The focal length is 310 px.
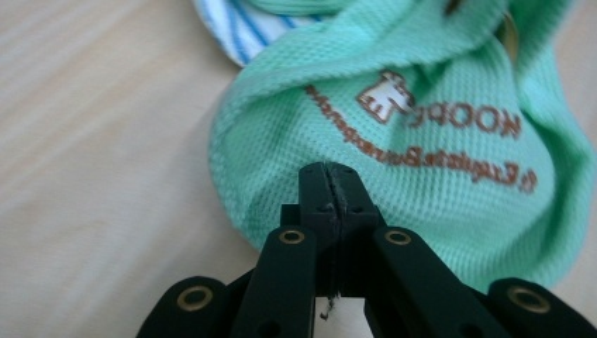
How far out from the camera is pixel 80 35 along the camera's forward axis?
4.70 inches

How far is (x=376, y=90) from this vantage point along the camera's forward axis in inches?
4.30

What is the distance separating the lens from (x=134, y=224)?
10.4 centimetres

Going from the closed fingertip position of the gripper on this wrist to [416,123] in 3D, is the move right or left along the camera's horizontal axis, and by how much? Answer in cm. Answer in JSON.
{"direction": "right", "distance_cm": 3.0}

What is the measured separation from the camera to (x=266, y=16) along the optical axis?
0.378ft

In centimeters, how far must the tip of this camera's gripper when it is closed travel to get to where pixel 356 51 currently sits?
5.2

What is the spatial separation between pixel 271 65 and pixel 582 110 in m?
0.143

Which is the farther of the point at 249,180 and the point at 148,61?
the point at 148,61

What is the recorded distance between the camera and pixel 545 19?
11.7cm

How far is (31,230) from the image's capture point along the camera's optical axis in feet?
0.327

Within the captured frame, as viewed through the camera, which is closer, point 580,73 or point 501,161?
point 501,161

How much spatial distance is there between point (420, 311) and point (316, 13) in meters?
0.108

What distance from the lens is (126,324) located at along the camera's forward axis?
0.096 meters

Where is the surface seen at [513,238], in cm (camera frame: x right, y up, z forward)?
(7.1, -2.3, 9.9)

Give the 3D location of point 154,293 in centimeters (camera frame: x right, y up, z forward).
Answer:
(-4.7, -4.1, 9.9)

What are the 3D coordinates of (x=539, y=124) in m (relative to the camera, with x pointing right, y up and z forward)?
(0.093, 0.017, 0.115)

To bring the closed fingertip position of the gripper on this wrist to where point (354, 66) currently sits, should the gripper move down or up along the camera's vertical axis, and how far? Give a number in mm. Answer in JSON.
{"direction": "up", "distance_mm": 40}

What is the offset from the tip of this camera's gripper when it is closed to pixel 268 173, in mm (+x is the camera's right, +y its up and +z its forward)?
(-20, 5, -17)

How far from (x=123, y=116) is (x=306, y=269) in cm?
9.4

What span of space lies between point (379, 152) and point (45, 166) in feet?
0.379

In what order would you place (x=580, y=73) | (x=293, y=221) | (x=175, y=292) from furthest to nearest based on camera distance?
(x=580, y=73) > (x=293, y=221) > (x=175, y=292)

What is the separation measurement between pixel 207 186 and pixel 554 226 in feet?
0.391

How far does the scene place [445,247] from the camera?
97mm

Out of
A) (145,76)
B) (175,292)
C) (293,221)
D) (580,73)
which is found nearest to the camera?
(175,292)

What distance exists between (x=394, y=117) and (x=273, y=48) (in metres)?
0.049

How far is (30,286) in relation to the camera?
0.096 meters
